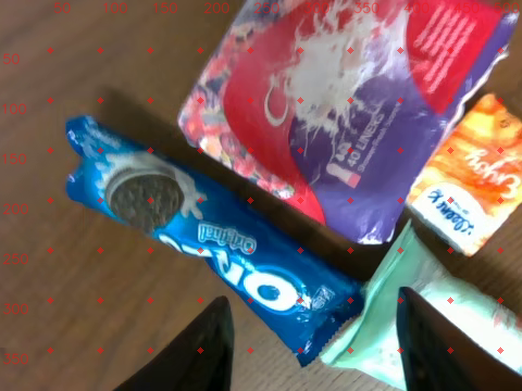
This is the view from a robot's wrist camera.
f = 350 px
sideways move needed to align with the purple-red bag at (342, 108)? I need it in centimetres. 1.7 right
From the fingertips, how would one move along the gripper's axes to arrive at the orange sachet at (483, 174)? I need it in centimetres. 9.3 right, 0.4 up, 10.2 forward
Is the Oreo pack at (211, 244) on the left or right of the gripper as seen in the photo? left
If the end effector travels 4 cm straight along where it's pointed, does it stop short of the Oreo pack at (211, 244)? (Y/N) Y.
